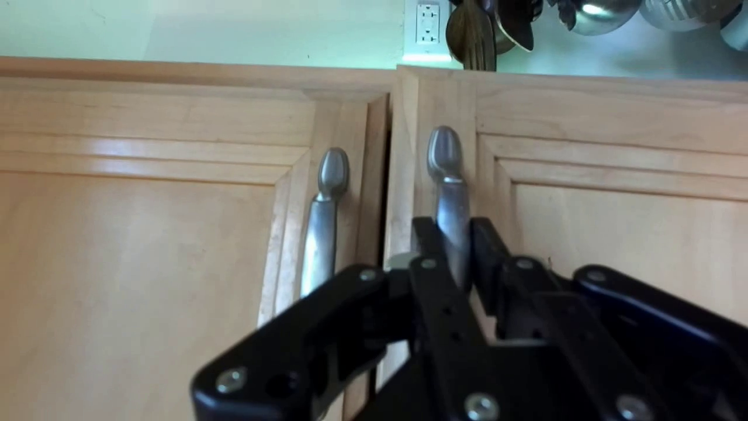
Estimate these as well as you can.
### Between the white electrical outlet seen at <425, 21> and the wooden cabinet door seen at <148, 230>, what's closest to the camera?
The wooden cabinet door.

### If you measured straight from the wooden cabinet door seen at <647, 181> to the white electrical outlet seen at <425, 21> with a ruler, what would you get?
50.2 centimeters.

